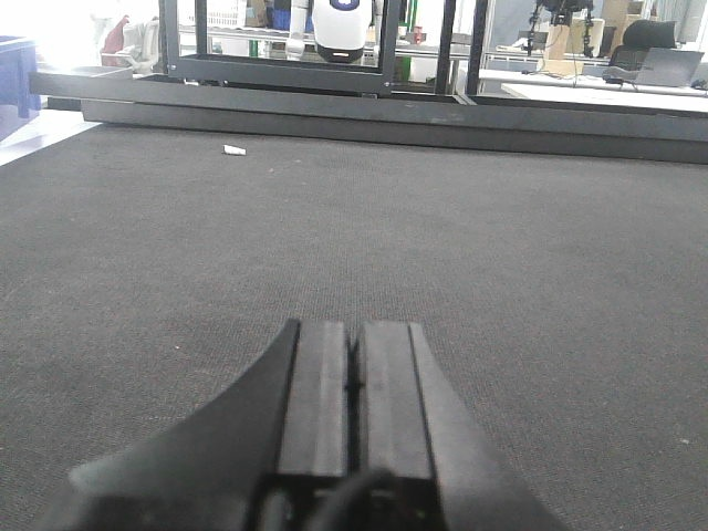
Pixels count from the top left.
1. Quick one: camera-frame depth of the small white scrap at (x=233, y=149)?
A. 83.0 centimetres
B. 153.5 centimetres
A.
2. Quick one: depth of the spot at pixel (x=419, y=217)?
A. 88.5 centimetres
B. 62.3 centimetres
B.
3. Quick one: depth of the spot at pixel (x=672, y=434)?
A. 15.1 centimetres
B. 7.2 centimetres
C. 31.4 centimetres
C.
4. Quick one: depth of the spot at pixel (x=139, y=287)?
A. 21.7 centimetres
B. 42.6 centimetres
B.
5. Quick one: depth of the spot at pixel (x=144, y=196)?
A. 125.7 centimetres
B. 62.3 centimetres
B.
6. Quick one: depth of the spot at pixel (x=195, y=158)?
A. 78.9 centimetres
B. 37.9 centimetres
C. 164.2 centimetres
A.
